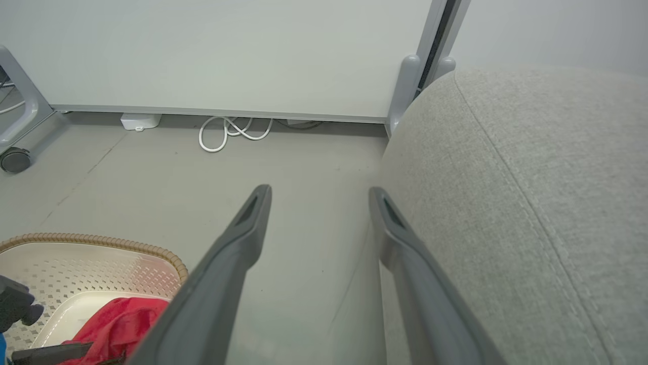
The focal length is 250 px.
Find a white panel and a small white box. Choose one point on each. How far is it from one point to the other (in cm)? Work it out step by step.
White panel: at (228, 50), depth ≈ 53.4 cm
Small white box: at (138, 120), depth ≈ 68.3 cm
Offset across the image ≈ 33.2 cm
Depth offset = 68.3 − 53.4 = 14.9 cm
Total distance = √(offset across the image² + depth offset²) = √(33.2² + 14.9²) = 36.4 cm
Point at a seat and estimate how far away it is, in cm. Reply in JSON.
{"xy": [531, 202], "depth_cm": 14.5}
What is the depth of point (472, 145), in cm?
19.7
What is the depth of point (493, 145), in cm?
18.4
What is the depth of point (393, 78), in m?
0.577
